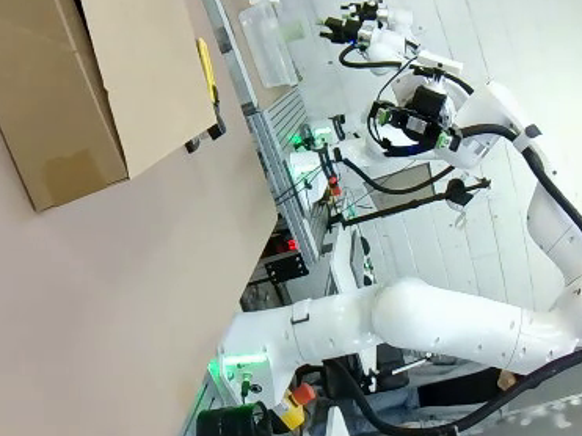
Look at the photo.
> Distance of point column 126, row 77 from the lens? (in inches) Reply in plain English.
The depth of point column 126, row 77 is 16.2 inches.
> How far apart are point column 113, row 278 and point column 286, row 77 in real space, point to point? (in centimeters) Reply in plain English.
In the real scene, point column 113, row 278 and point column 286, row 77 are separated by 171.4 centimeters, point to point.
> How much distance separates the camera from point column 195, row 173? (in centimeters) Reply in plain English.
The distance between the lens and point column 195, row 173 is 74.7 centimeters.
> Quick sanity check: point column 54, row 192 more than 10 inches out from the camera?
Yes
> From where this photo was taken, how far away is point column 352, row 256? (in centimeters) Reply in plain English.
In camera coordinates, point column 352, row 256 has a depth of 246.3 centimeters.
